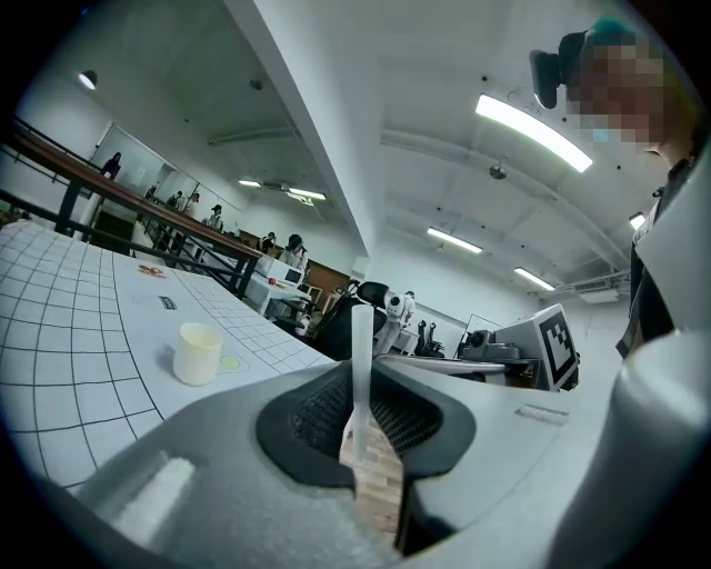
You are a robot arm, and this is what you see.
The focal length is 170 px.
Less than 7 centimetres between the lens and the straw at pixel (x=361, y=357)? Write 1 for yes and 0 for no.
Answer: 0
Distance of pixel (x=412, y=255) from the lens in cm?
Answer: 434
From the camera, how far is pixel (x=472, y=166) in cm?
Answer: 187
Is pixel (x=370, y=277) nearer the camera than pixel (x=476, y=159), or is it the reverse?
Answer: pixel (x=476, y=159)
Can you tell how far pixel (x=514, y=258) is from the camera in cm?
Answer: 319
